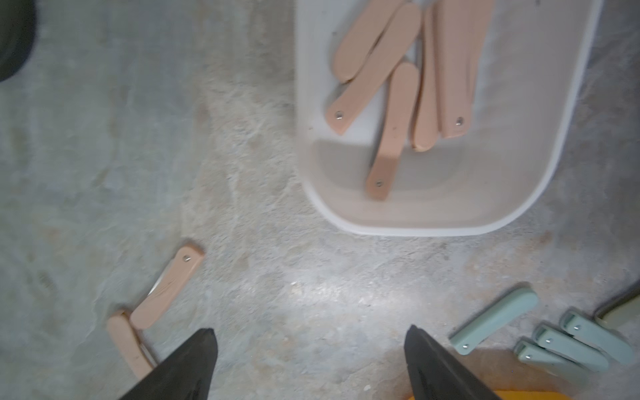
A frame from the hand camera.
Looking through the camera, the pink knives seen at x=394, y=128 is about 7.0 inches away.
Checking the point at x=281, y=346 against the point at x=255, y=167, the one with less depth is the point at x=255, y=167.
Of the point at x=558, y=127 and the point at x=506, y=47, the one sitting further away is the point at x=506, y=47.
